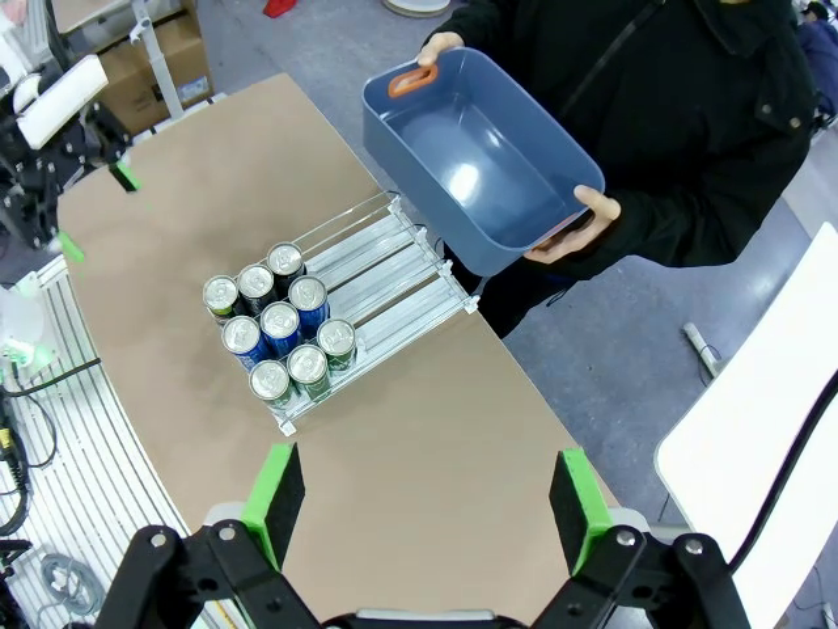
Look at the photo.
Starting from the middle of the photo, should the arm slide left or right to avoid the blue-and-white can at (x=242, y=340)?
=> right
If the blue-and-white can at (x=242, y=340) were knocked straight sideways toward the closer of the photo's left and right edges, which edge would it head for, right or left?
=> left
